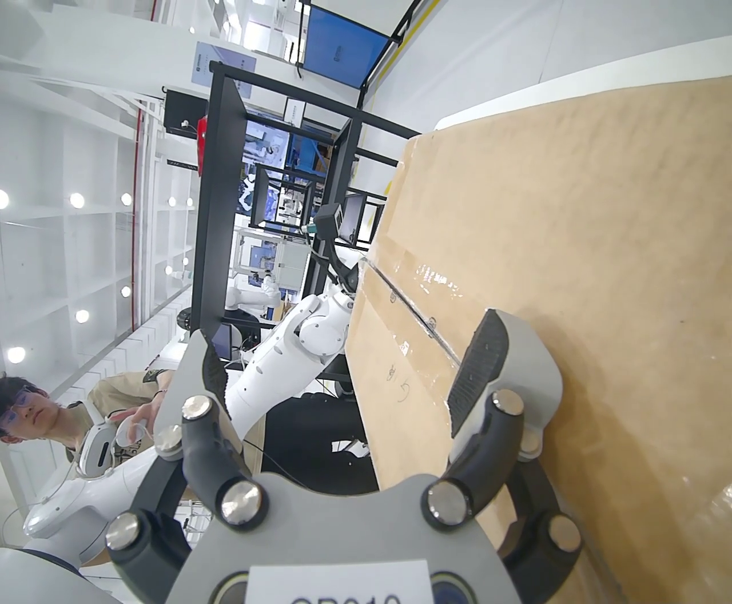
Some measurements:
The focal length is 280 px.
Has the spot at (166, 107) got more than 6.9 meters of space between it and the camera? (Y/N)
N

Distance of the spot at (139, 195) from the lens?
4.58 meters

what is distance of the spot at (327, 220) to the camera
0.38 meters

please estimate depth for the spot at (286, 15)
3.56 meters

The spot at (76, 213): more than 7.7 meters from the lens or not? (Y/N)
N

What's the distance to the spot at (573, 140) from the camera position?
0.10 meters

